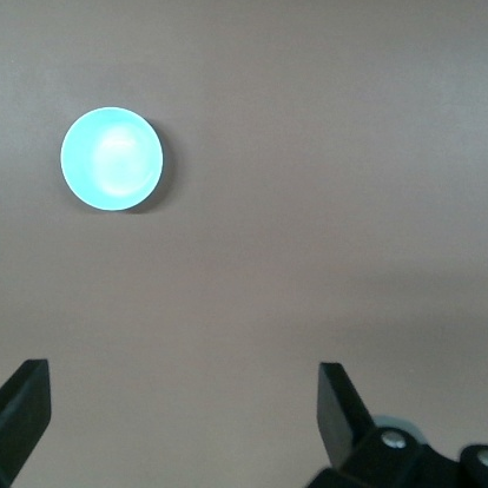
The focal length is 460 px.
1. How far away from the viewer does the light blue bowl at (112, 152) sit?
Approx. 56.3 cm.
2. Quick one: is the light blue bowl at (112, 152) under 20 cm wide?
Yes.
